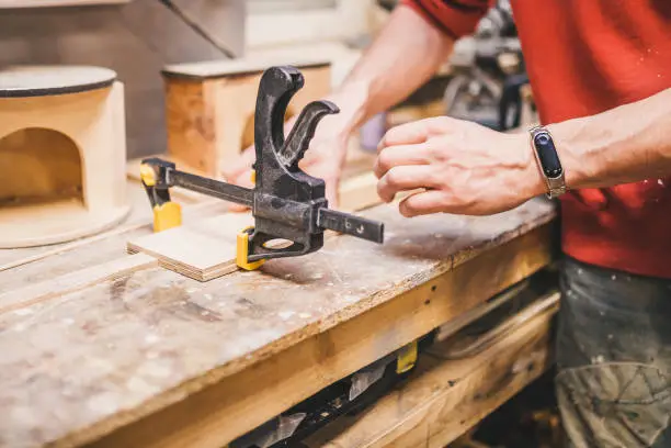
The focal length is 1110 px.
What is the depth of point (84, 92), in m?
1.21
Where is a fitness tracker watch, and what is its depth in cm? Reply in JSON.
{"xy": [548, 160], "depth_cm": 106.4}
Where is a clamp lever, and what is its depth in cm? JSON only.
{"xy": [273, 181], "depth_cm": 103.3}
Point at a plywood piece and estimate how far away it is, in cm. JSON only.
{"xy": [196, 246], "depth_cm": 110.3}
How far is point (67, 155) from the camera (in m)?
1.39
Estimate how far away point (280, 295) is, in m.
1.02
